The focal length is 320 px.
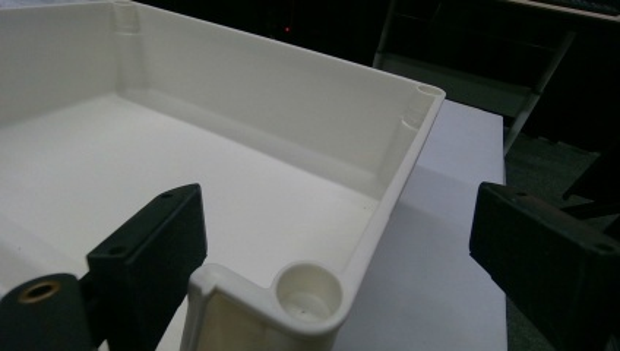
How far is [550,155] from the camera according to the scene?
6.680ft

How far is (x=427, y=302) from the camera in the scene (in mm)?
174

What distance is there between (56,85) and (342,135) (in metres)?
0.24

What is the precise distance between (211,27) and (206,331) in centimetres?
24.9

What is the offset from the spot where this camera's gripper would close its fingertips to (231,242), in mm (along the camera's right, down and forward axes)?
(-54, 30, 73)

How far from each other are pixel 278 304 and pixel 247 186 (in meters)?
0.16

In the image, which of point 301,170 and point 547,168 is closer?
point 301,170

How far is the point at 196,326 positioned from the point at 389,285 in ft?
0.44

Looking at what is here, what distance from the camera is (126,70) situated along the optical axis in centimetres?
30.8

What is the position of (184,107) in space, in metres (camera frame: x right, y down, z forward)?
(-0.120, -0.067, 0.306)

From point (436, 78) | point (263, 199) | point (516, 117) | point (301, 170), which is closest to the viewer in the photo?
point (263, 199)

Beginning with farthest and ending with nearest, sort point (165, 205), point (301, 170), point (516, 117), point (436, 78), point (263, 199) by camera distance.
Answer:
1. point (436, 78)
2. point (516, 117)
3. point (301, 170)
4. point (263, 199)
5. point (165, 205)

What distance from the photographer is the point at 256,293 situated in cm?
7.3

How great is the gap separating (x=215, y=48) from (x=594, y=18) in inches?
53.93

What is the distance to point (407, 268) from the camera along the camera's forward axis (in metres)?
0.19

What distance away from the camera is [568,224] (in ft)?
0.23

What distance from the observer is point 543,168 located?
6.161 ft

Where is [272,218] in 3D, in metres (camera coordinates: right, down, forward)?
(-0.023, 0.027, 0.205)

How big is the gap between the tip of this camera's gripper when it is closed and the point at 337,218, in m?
0.10

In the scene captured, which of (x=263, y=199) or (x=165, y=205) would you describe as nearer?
(x=165, y=205)

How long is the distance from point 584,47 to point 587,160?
2.338ft

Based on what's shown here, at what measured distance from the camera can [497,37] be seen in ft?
5.43

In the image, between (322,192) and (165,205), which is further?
(322,192)

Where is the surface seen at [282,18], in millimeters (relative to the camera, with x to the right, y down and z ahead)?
(-170, -1047, 2093)

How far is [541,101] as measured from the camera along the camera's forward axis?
6.812ft

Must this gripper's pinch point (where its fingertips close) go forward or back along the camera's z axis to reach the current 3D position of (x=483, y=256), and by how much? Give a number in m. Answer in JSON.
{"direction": "back", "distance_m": 0.021}

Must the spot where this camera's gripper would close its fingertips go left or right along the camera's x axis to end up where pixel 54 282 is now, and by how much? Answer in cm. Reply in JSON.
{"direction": "left", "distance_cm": 5.4}
